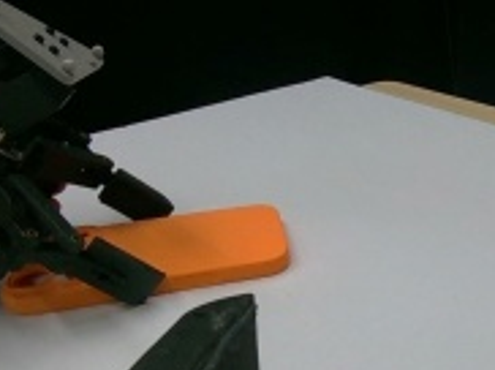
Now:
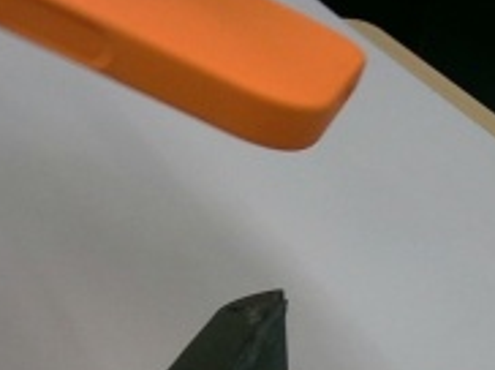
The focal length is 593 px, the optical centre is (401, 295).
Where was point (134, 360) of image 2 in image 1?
out of view
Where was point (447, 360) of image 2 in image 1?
out of view
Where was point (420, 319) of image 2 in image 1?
[488, 319]
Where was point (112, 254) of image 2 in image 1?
hidden
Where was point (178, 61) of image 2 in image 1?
moved
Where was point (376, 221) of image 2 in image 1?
[426, 245]
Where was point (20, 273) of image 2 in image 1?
out of view
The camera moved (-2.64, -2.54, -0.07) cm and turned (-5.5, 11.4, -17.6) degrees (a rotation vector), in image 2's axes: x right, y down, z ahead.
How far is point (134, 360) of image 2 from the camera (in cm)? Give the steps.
Match in image 1: out of view, so can't triangulate
Estimated depth ≈ 22.8 cm
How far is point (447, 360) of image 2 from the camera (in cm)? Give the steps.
Match in image 1: out of view, so can't triangulate
Estimated depth ≈ 29.0 cm
